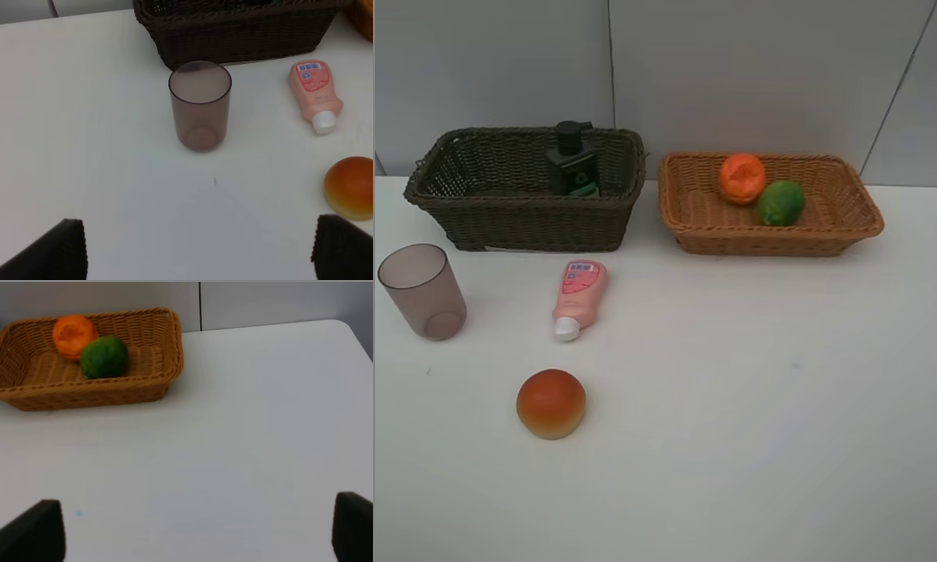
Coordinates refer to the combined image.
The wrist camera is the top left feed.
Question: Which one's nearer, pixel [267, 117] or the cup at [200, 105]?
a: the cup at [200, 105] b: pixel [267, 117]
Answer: a

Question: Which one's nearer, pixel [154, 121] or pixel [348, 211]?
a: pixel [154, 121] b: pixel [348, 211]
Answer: b

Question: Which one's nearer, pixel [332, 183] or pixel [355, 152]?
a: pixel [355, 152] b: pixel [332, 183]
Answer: b

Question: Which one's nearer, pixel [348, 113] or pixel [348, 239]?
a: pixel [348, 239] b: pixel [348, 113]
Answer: a

